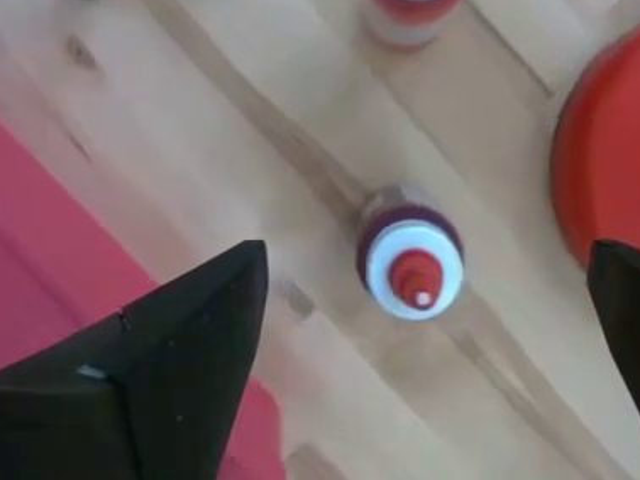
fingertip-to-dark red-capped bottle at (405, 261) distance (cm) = 5
